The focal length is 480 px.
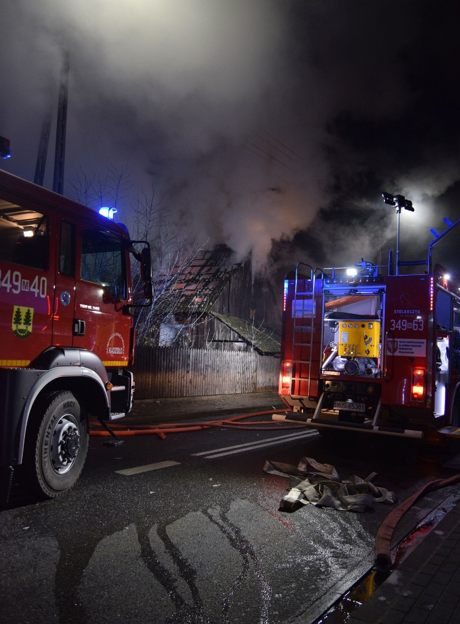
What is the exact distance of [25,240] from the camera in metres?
4.59

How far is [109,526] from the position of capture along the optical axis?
4.17 meters

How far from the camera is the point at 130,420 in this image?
10.8 m

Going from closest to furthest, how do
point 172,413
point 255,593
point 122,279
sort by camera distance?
1. point 255,593
2. point 122,279
3. point 172,413

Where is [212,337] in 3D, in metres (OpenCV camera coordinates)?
(-0.82, 1.22, 23.08)

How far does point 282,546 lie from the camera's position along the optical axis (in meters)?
3.95

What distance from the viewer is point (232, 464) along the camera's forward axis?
22.0 feet

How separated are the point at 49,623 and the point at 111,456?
14.4ft

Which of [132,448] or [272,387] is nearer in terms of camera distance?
[132,448]

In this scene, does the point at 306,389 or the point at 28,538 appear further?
the point at 306,389

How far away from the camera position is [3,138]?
17.4 feet

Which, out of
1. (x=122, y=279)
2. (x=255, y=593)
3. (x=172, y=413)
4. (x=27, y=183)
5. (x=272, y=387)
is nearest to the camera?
(x=255, y=593)

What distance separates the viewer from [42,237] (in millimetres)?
4793

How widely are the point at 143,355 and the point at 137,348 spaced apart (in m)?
0.40

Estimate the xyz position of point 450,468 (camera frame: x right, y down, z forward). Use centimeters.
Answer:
(331, 235, 720)

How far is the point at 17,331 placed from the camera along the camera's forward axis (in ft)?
14.3

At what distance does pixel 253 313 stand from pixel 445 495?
22.4m

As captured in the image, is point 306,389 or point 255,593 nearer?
point 255,593

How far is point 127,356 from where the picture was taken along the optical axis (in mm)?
6242

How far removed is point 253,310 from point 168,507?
23.4 meters

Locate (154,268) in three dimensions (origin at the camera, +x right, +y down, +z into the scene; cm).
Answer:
(-246, -141, 1560)

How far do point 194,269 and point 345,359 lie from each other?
17.6 metres

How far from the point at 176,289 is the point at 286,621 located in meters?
14.9
